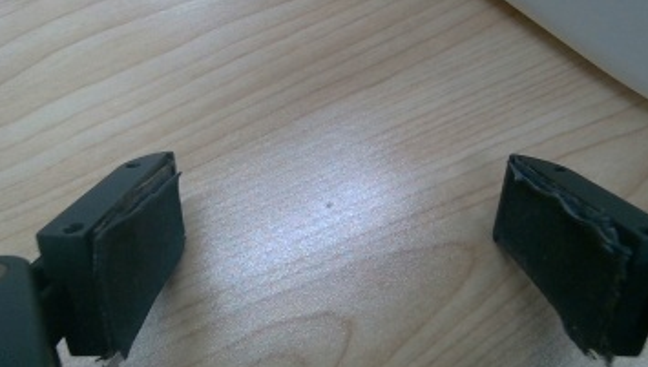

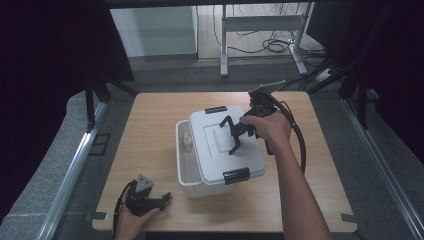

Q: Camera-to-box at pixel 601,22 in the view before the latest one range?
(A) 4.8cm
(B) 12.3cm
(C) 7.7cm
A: B
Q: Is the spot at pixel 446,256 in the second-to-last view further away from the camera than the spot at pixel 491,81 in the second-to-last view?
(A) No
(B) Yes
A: A
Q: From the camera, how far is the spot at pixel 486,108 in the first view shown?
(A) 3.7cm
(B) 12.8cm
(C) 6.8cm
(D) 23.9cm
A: B
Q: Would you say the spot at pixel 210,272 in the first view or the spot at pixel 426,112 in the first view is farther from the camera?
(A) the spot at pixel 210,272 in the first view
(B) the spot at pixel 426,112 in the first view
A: B
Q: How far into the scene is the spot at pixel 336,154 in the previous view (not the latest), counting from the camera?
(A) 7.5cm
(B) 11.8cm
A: B
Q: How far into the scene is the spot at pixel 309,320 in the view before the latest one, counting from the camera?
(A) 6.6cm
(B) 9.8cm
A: B
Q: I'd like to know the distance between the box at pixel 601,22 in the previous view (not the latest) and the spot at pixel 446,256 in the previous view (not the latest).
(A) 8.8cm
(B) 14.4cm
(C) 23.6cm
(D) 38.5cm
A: A
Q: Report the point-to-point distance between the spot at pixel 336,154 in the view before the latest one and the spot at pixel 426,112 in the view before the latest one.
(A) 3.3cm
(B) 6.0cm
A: A
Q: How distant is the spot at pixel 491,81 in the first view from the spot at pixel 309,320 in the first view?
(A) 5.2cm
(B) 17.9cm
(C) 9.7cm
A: C
